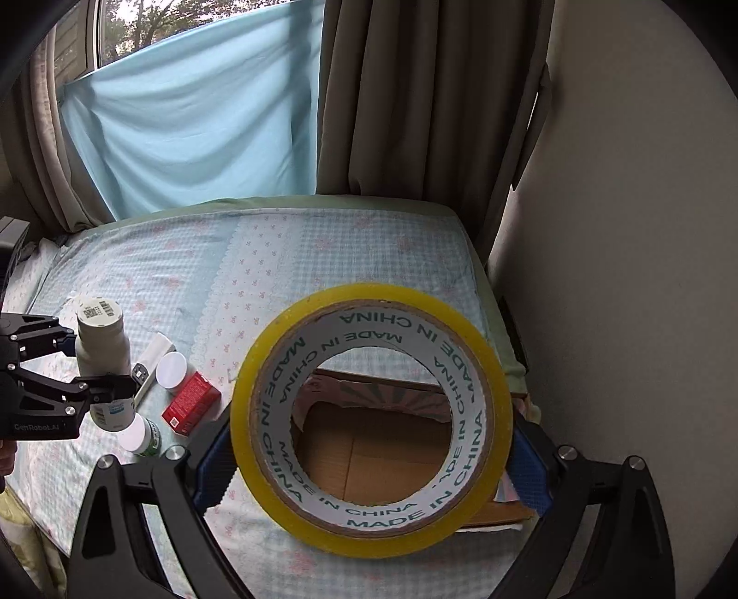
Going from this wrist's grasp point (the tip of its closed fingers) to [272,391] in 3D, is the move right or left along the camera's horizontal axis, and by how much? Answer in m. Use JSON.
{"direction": "left", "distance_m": 0.035}

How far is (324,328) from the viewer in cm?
10.2

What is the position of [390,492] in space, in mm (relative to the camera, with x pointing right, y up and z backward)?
(30, -242, -335)

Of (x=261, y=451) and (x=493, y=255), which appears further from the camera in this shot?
(x=493, y=255)

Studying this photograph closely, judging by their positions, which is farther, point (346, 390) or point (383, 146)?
point (383, 146)

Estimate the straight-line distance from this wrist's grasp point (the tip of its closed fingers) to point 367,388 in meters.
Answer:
0.229

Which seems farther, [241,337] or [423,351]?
[241,337]

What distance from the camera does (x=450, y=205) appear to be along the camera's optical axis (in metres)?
0.823

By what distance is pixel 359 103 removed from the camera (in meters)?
0.562

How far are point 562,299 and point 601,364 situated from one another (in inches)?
7.10

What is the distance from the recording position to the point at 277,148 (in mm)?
819

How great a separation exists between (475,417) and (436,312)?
0.041 metres

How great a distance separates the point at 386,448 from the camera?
372 mm

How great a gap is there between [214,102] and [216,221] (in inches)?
18.51

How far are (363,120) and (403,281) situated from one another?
0.438m

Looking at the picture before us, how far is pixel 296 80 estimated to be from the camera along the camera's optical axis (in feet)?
2.059

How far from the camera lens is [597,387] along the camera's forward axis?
400mm

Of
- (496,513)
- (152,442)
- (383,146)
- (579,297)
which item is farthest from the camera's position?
(383,146)

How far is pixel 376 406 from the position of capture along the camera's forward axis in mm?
391

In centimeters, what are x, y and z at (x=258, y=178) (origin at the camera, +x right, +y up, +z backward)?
(-40.5, 50.9, -90.2)

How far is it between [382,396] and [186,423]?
1.017 feet

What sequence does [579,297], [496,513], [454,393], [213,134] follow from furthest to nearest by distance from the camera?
[213,134] > [579,297] > [496,513] > [454,393]

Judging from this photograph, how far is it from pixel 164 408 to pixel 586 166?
3.051 ft

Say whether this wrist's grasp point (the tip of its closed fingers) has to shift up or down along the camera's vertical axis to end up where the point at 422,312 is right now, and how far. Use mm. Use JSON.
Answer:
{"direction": "up", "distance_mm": 38}

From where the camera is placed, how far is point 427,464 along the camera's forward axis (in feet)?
1.173

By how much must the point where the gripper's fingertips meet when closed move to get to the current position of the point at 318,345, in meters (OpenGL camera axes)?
(-0.020, 0.025, 0.023)

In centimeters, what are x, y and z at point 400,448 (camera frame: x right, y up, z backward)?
(4.5, -18.8, -37.3)
